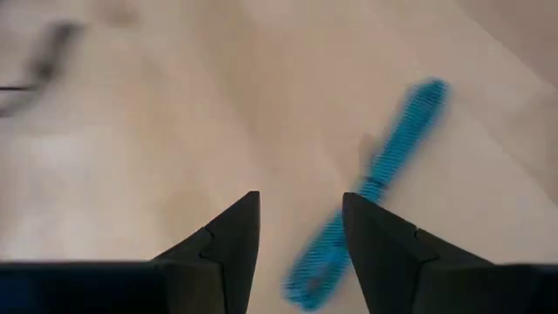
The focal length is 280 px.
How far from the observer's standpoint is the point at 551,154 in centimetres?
16.7

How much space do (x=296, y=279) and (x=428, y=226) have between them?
8.9 cm

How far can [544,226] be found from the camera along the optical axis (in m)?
0.158

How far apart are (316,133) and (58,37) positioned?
0.340 meters

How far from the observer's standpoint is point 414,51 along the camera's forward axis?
0.210 meters

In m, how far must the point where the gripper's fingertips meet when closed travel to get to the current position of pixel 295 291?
0.094

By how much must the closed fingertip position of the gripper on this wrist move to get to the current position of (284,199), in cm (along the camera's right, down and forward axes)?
(-0.6, 1.3, 9.4)

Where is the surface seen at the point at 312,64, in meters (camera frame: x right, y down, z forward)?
(0.028, -0.074, 0.230)

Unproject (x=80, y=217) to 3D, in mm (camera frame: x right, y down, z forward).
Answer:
(-174, 55, 248)

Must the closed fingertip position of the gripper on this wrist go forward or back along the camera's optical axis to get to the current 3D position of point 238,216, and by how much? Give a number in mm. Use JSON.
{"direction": "back", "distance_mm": 28}

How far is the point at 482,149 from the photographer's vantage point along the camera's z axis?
0.584 ft

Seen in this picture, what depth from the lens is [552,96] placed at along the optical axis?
0.176m

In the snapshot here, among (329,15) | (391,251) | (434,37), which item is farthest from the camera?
(329,15)

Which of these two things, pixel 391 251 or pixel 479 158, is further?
pixel 479 158

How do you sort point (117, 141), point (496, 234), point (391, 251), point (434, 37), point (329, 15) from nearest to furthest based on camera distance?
point (391, 251) < point (496, 234) < point (434, 37) < point (329, 15) < point (117, 141)

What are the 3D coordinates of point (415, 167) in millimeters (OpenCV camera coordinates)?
(91, 8, 186)

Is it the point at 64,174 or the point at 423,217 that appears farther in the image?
the point at 64,174

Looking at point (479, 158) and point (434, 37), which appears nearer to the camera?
point (479, 158)

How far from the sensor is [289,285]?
7.12 inches

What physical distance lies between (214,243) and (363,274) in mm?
50

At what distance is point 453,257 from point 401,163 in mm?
126

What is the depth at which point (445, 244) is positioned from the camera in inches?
2.65

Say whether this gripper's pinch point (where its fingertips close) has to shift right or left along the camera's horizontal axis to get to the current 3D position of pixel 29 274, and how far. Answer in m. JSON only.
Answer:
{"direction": "left", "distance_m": 0.040}

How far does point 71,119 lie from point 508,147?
0.376 m

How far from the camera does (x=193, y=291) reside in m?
0.042

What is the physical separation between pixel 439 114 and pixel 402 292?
0.520ft

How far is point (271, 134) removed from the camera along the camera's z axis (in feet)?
0.726
